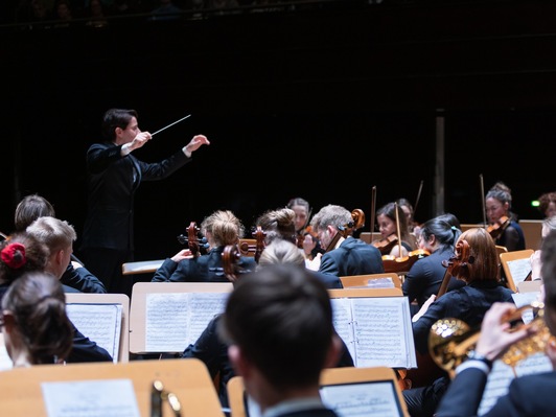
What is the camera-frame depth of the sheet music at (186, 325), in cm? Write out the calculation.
Edge pixels: (145, 308), (223, 308)
Physical size parallel to the image plane ~ 36.4 cm
Size in the image = 223 - 145 = 78 px
Focal length ~ 1870 px
Depth = focal length * physical size / size in the image = 1870 * 36.4 / 78 = 872.7 cm
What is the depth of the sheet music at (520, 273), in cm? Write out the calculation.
Edge pixels: (511, 260), (517, 284)
Physical size parallel to the image plane ~ 15.4 cm
Size in the image = sqrt((517 - 511)**2 + (284 - 260)**2) = 25 px
Depth = focal length * physical size / size in the image = 1870 * 15.4 / 25 = 1151.9 cm
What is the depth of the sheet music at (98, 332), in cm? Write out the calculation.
Edge pixels: (114, 303), (114, 362)
Physical size parallel to the image plane ~ 24.2 cm
Size in the image = 362 - 303 = 59 px
Depth = focal length * physical size / size in the image = 1870 * 24.2 / 59 = 767.0 cm
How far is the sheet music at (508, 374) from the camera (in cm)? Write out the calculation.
Edge pixels: (478, 411), (551, 364)
Physical size parallel to the image plane ~ 27.9 cm
Size in the image = sqrt((551 - 478)**2 + (411 - 364)**2) = 87 px
Depth = focal length * physical size / size in the image = 1870 * 27.9 / 87 = 599.7 cm
